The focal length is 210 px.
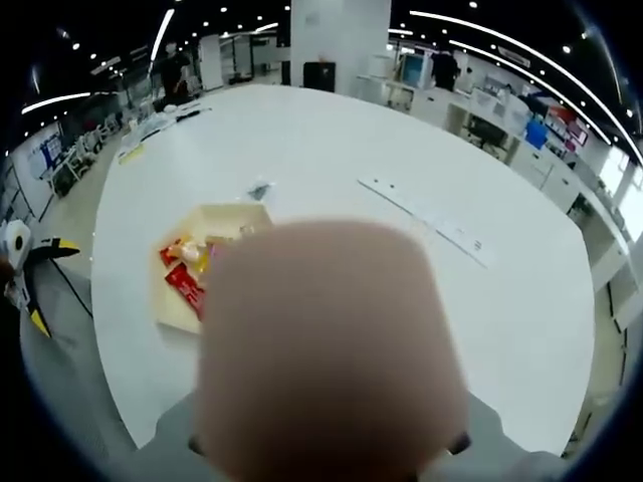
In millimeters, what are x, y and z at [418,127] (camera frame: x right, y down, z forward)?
(346, -416, 673)

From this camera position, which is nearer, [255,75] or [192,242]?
[192,242]

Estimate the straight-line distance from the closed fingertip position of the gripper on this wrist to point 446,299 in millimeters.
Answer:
188

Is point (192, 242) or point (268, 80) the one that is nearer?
point (192, 242)

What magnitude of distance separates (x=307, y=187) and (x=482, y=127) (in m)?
2.808

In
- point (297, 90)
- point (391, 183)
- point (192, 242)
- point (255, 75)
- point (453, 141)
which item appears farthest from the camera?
point (255, 75)

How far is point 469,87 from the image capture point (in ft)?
11.308

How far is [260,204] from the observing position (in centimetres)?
29.4

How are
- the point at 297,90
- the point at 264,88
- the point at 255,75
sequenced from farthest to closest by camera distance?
the point at 255,75
the point at 264,88
the point at 297,90

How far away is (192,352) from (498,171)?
0.881 metres

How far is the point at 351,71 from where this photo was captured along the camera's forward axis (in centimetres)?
207.5

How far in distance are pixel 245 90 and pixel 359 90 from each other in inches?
67.46

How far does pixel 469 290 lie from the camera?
0.248m

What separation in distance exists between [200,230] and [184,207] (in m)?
0.099

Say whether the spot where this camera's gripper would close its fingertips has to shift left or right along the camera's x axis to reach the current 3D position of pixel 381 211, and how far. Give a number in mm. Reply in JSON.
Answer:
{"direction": "right", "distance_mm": 80}

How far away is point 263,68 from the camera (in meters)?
4.655

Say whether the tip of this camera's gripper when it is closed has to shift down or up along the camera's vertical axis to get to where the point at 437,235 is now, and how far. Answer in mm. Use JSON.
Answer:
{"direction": "up", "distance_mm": 58}

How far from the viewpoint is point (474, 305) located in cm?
23.2

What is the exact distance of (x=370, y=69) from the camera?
1.900 meters

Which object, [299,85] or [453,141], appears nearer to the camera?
[453,141]

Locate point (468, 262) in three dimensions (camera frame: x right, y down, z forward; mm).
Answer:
(224, 40, 281)

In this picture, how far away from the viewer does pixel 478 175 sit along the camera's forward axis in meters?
0.471

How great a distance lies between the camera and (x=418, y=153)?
0.512 meters

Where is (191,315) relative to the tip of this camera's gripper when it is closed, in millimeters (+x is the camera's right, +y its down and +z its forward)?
(-174, 39, 79)

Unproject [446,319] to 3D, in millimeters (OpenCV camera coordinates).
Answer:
(145, 100, 214)

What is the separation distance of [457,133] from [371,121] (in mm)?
2330

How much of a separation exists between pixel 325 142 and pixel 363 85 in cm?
244.6
